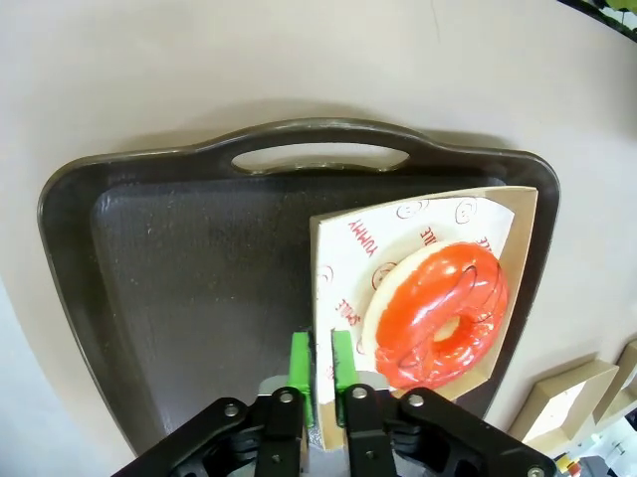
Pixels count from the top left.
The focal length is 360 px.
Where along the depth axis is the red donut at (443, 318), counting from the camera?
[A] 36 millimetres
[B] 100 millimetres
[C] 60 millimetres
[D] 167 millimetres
[D] 167 millimetres
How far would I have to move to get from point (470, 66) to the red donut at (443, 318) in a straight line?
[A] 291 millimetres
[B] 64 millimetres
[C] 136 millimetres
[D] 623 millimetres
[C] 136 millimetres
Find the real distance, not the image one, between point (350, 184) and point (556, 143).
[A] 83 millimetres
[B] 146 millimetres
[B] 146 millimetres
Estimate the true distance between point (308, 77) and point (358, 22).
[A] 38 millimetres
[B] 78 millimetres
[A] 38 millimetres
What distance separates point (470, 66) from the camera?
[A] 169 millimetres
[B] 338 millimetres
[A] 169 millimetres
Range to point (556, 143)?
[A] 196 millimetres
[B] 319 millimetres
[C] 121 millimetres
[A] 196 millimetres
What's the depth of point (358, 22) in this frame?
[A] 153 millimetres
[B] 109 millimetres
[A] 153 millimetres
